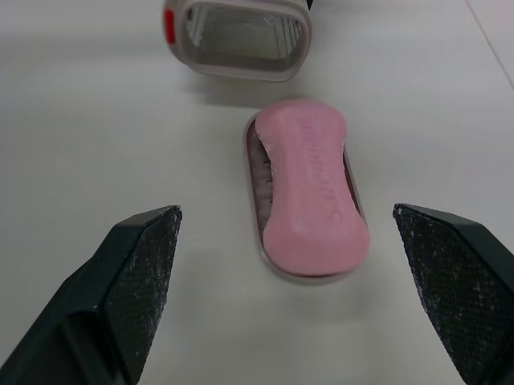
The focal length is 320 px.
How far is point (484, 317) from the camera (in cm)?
6.3
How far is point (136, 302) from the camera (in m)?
0.07
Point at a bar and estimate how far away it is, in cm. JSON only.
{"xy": [310, 180], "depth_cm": 14.9}
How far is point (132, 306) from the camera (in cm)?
6.6
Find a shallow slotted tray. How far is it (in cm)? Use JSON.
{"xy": [261, 172], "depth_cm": 18.0}
